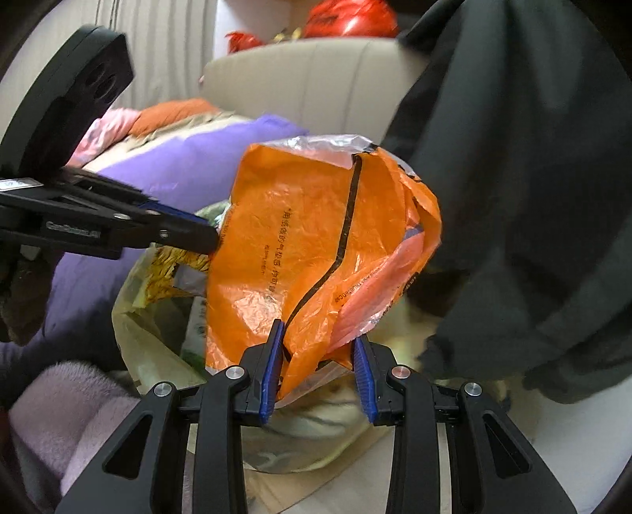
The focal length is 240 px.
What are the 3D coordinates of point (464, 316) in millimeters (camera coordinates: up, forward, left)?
(-65, 267, -190)

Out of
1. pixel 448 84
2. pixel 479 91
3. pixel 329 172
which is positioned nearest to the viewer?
pixel 329 172

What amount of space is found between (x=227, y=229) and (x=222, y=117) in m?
0.983

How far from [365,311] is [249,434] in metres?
0.083

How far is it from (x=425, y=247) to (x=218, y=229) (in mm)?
123

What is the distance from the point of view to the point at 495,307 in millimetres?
213

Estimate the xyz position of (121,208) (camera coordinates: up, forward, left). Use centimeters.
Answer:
(2.5, 8.0, 8.6)

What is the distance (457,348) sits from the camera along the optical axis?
0.279m

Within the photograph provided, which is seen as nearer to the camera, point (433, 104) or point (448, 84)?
point (448, 84)

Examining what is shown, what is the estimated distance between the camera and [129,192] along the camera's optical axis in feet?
0.420

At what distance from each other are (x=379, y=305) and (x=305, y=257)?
50mm

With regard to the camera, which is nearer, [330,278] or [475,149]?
[330,278]

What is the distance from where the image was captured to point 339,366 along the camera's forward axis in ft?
0.360

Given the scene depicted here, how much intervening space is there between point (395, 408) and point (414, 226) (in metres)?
0.073

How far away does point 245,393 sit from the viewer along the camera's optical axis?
0.229 ft

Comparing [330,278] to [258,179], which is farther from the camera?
[258,179]

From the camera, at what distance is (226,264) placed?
0.144 metres

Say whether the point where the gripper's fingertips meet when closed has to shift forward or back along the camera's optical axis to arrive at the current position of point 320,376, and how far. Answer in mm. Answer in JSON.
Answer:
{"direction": "back", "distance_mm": 25}

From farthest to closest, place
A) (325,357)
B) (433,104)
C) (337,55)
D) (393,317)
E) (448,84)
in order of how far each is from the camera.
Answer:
(337,55), (433,104), (448,84), (393,317), (325,357)

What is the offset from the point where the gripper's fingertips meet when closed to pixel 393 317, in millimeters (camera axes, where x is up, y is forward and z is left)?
(-1, 35, -53)

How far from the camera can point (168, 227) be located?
114mm

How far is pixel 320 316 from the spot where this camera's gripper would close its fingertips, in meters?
0.036

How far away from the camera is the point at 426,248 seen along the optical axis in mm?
101

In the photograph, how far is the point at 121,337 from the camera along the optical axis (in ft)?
0.373

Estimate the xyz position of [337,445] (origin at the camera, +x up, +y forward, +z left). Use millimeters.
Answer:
(-118, 128, -14)

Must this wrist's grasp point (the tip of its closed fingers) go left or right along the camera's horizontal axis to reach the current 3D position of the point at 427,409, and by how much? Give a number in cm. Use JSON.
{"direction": "right", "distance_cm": 3.1}

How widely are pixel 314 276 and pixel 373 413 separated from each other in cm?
7.3
